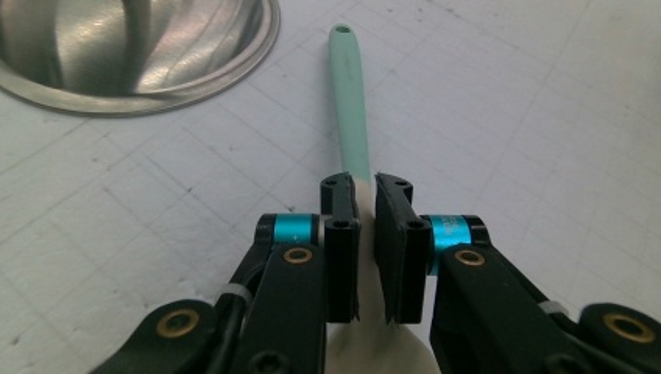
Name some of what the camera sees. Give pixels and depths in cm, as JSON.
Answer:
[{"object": "mint-green handle", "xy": [351, 102], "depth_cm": 14.9}]

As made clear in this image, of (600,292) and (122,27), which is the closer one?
(600,292)

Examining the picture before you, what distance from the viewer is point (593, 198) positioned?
158 millimetres

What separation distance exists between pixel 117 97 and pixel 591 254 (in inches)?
8.45

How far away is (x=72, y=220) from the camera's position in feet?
0.395

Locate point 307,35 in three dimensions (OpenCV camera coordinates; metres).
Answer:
(-0.012, -0.085, 0.190)

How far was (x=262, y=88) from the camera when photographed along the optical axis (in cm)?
16.5

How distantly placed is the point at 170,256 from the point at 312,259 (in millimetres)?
74

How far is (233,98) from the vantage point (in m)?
0.159

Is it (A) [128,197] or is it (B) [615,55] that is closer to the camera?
(A) [128,197]

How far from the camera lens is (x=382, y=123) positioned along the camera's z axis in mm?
163

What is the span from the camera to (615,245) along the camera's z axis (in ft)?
0.480

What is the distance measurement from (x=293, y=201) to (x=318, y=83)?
0.226ft

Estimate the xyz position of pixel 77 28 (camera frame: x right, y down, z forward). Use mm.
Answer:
(-118, -73, 156)

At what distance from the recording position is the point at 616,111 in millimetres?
193

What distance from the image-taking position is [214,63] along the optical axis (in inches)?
6.39

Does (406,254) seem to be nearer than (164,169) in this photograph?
Yes
